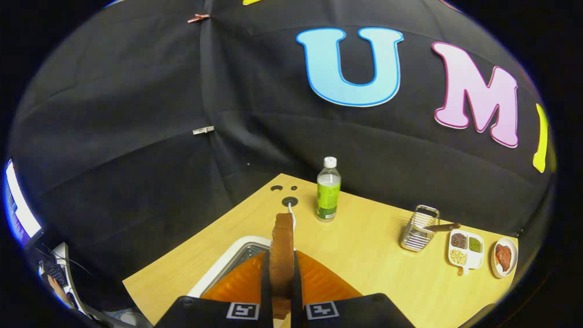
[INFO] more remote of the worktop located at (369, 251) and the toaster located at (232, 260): The worktop.
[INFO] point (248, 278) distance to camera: 9.1 cm.
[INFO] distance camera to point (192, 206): 78.6 cm.
